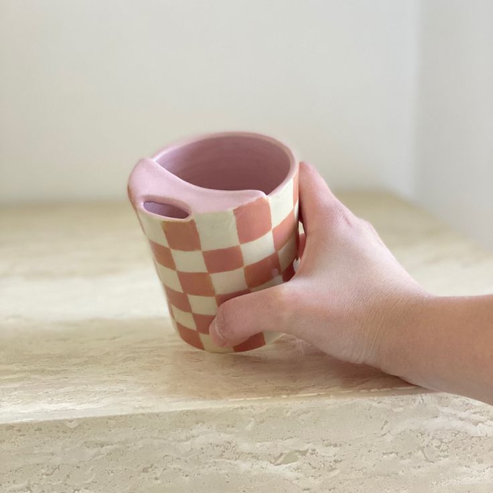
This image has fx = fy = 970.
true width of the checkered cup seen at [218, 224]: 8.1 centimeters
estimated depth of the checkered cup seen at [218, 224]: 47.1 centimeters
